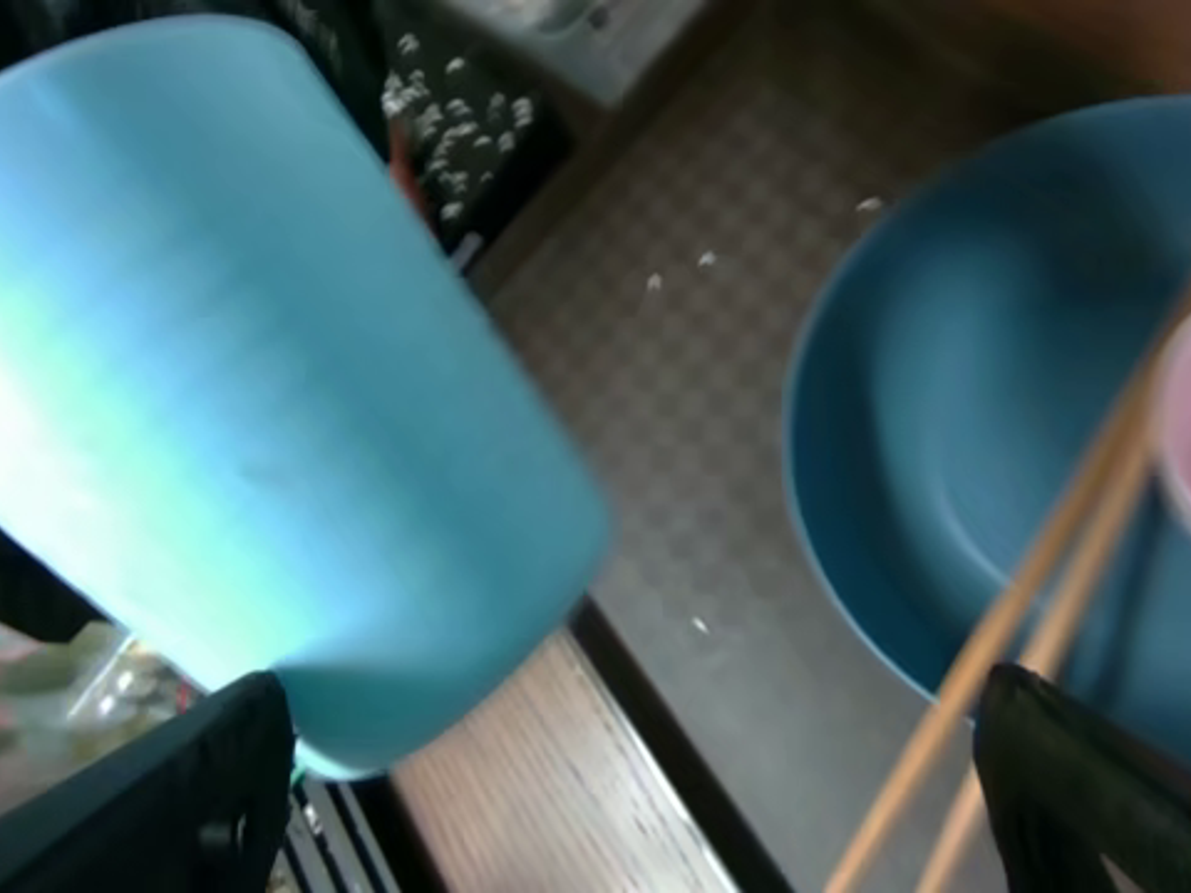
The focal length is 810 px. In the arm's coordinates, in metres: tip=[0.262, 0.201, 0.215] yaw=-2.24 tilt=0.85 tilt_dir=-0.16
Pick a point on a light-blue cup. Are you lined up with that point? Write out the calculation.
Light-blue cup: at (162, 336)
Where the gripper would land, going straight down: (927, 703)
Gap right in the image ≈ -0.029 m
Gap up in the image ≈ 0.040 m
Image right, in the arm's axes = (cos(yaw), sin(yaw)) = (cos(-2.24), sin(-2.24)) = (-0.620, -0.784)
Image up, in the arm's axes = (-sin(yaw), cos(yaw)) = (0.784, -0.620)
Move = gap right · image right + gap up · image up = -0.029 · (-0.620, -0.784) + 0.040 · (0.784, -0.620) = (0.049, -0.002) m
New position = tip + move = (0.262, 0.201) + (0.049, -0.002) = (0.311, 0.199) m
Distance to move = √(0.049² + (-0.002)²) = 0.049 m
Lined up (within 0.02 m)? 0.049 ≥ 0.02, so no
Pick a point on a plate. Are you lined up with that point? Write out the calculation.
Plate: at (996, 301)
Where the gripper would land, going straight down: (927, 703)
Gap right in the image ≈ 0.039 m
Gap up in the image ≈ 0.141 m
Image right, in the arm's axes = (cos(yaw), sin(yaw)) = (cos(-2.24), sin(-2.24)) = (-0.620, -0.784)
Image up, in the arm's axes = (-sin(yaw), cos(yaw)) = (0.784, -0.620)
Move = gap right · image right + gap up · image up = 0.039 · (-0.620, -0.784) + 0.141 · (0.784, -0.620) = (0.086, -0.118) m
New position = tip + move = (0.262, 0.201) + (0.086, -0.118) = (0.348, 0.083) m
Distance to move = √(0.086² + (-0.118)²) = 0.146 m
Lined up (within 0.02 m)? 0.146 ≥ 0.02, so no
